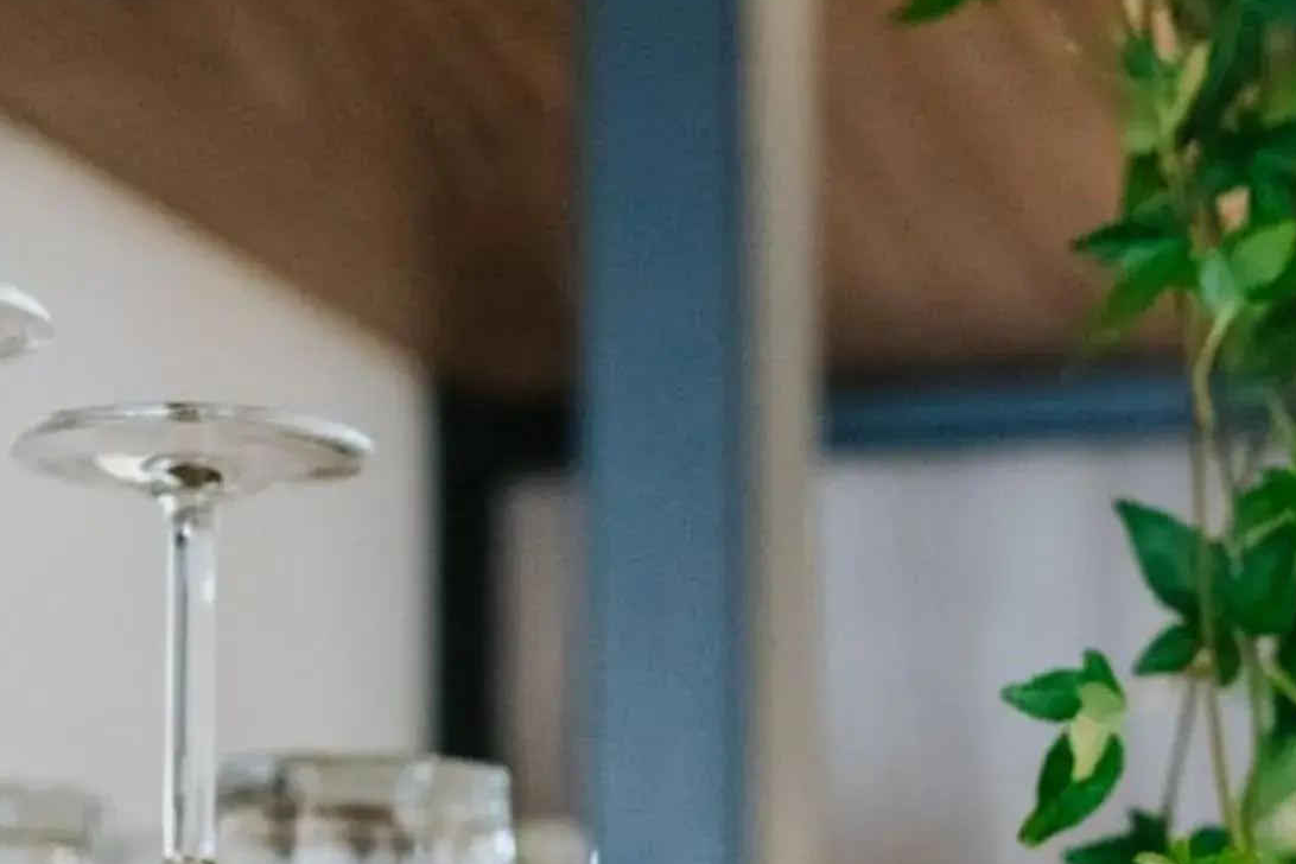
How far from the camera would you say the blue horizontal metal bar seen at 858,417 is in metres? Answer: 1.50 m
